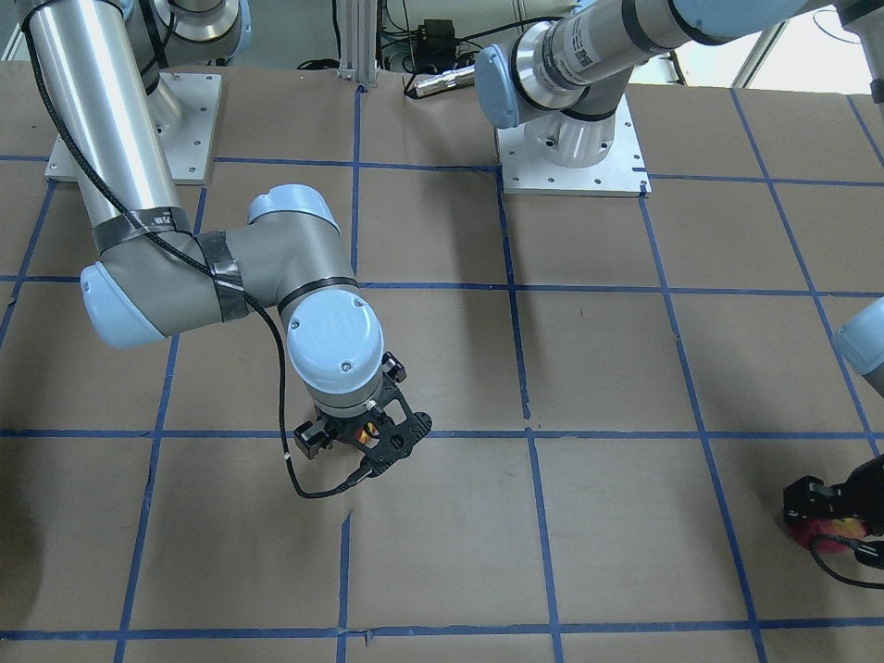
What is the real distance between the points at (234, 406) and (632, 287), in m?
0.617
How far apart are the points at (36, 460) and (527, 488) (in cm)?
62.4
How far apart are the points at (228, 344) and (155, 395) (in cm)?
11.9
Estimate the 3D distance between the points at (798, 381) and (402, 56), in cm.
175.0
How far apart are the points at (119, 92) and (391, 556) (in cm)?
56.9
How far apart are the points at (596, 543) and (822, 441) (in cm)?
35.8
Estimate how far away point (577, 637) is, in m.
0.743
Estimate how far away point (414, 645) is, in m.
0.730
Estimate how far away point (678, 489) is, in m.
0.835
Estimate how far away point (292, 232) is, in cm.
56.0
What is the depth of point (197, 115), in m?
1.111
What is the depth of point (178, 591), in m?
0.746
